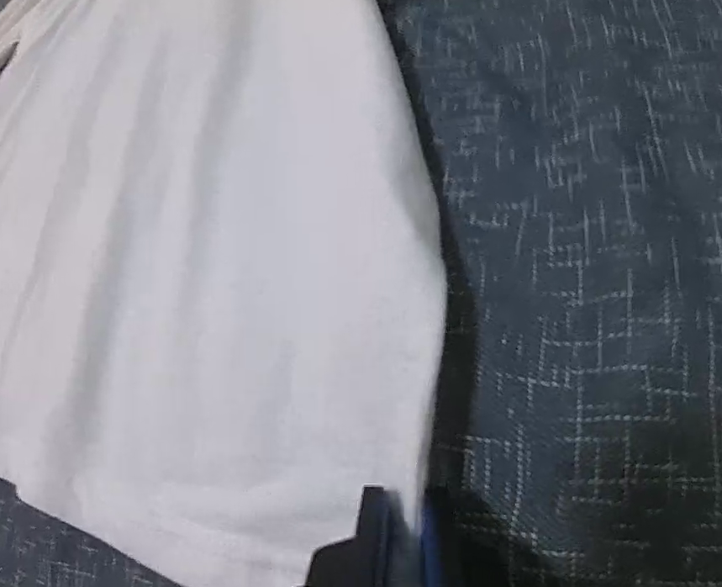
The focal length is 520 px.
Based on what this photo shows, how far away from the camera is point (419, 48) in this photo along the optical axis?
0.192 meters

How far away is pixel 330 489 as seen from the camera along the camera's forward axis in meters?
0.132

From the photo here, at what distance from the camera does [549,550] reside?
0.101m

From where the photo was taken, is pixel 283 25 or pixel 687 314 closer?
pixel 687 314

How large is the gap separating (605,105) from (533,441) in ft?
0.357

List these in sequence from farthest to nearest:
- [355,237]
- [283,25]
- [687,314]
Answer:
1. [283,25]
2. [355,237]
3. [687,314]

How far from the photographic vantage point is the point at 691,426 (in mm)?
99

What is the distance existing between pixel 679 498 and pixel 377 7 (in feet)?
0.679

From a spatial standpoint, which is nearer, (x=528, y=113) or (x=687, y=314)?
(x=687, y=314)

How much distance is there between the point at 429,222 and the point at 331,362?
0.049 m

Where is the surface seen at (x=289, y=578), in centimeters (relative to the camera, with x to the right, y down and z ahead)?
(-2.1, 7.7, 12.6)

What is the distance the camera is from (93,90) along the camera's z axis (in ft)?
0.915

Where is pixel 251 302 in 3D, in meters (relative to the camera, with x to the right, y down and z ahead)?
(-0.036, 0.002, 0.168)

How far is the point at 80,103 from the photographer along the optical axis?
0.923 ft

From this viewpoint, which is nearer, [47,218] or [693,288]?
[693,288]

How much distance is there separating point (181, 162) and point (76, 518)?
5.94 inches

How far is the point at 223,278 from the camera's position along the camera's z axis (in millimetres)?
175

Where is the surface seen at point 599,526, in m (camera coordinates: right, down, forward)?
(0.053, 0.051, 0.098)

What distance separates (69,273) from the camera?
21.7 centimetres

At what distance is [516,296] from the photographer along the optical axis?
0.439ft

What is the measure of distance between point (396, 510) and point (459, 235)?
79mm

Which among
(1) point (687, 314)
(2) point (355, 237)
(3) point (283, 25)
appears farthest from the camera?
(3) point (283, 25)
